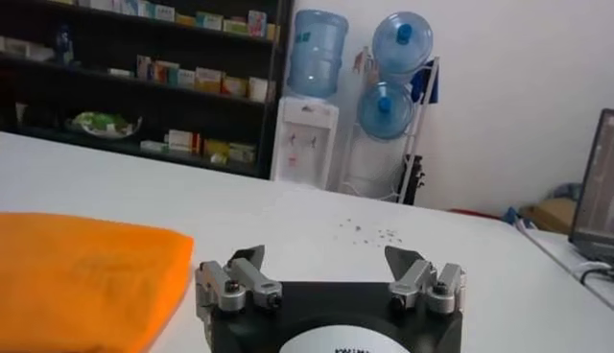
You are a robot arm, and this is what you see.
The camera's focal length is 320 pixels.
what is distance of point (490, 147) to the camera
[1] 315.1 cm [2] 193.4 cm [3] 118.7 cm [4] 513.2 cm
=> 2
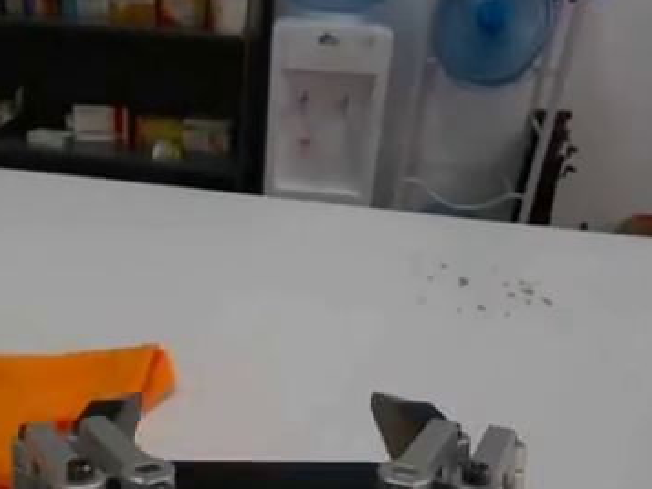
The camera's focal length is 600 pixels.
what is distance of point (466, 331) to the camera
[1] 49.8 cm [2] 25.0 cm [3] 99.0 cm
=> 1
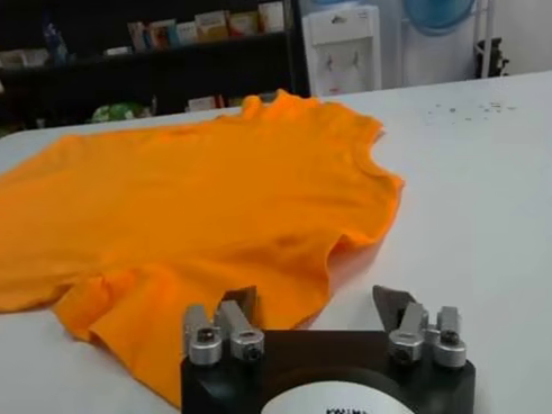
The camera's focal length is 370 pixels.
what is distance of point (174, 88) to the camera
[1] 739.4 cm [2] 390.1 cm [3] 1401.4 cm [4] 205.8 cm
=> 4
